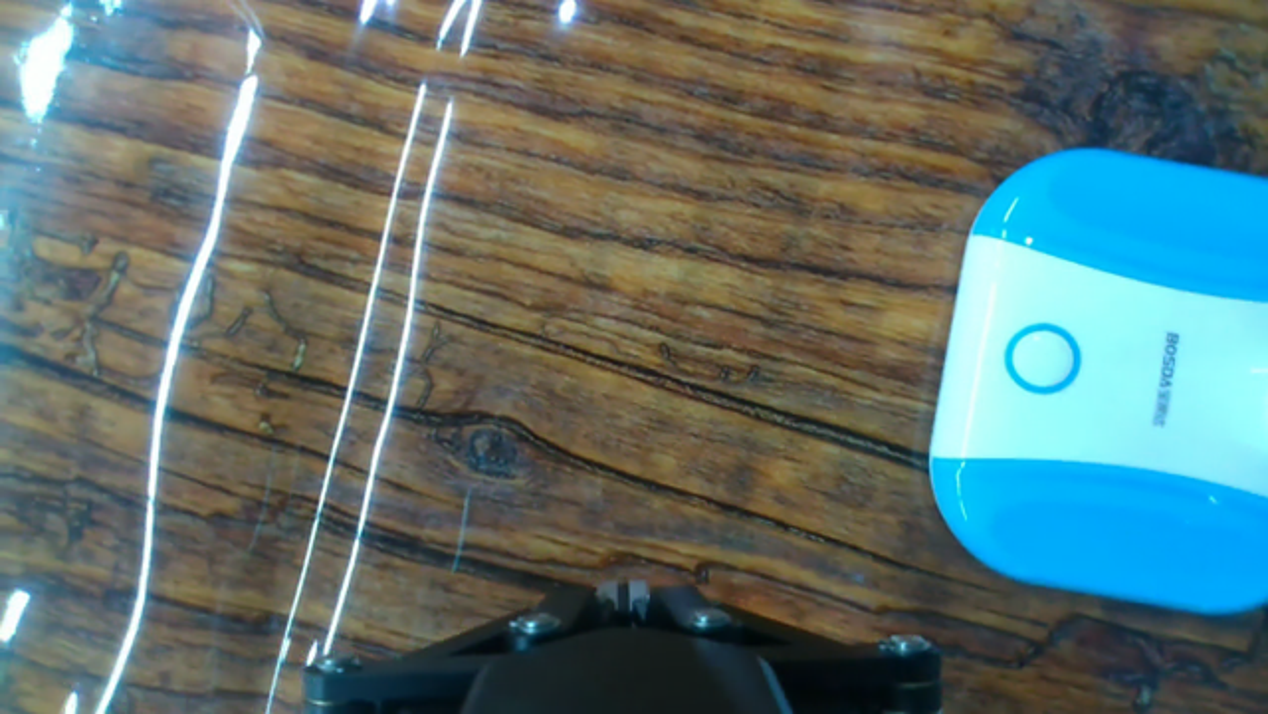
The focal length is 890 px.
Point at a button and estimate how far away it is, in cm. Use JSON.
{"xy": [1041, 357], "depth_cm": 33.3}
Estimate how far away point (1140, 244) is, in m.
0.33
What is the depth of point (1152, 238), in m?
0.33
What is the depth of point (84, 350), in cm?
36.8
